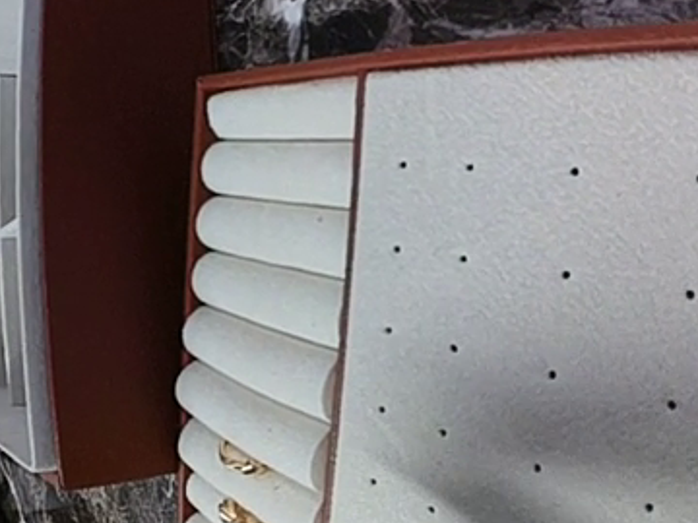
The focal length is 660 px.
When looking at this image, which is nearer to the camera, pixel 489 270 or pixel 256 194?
pixel 489 270

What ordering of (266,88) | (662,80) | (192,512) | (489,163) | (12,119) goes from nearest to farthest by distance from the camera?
(662,80)
(489,163)
(266,88)
(192,512)
(12,119)

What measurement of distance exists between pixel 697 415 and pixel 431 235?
0.169 feet

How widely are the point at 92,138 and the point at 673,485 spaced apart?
0.518 feet

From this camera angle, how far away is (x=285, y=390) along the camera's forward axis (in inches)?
5.46

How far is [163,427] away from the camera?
6.89 inches

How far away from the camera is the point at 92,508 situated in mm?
298

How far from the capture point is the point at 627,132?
0.272 ft

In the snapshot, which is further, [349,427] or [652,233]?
[349,427]

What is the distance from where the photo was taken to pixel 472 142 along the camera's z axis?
0.103 metres

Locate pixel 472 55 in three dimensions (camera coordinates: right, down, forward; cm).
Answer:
(2.0, -3.2, 10.0)

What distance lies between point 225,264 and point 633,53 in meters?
0.107

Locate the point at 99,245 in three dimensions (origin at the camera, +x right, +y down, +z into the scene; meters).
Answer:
(-0.066, -0.004, 0.168)

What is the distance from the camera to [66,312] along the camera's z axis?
16.1 centimetres

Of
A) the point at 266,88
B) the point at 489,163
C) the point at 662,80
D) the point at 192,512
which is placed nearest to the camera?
the point at 662,80

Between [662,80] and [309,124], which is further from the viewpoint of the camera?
[309,124]

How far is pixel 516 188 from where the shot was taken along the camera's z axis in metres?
0.097

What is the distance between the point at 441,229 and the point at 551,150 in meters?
0.024

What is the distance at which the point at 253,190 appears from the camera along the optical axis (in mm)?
151

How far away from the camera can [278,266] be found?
146 millimetres

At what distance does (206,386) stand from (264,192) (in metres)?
0.051

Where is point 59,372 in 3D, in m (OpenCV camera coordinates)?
(-0.074, 0.030, 0.158)
